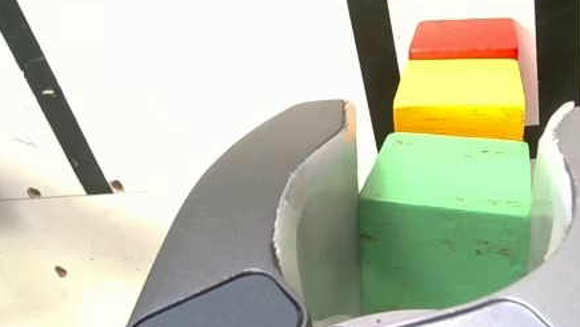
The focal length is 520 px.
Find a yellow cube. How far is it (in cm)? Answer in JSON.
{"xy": [474, 99], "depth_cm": 16.2}
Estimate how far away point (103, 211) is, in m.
0.329
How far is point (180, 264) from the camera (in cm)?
7.7
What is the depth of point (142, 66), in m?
0.270
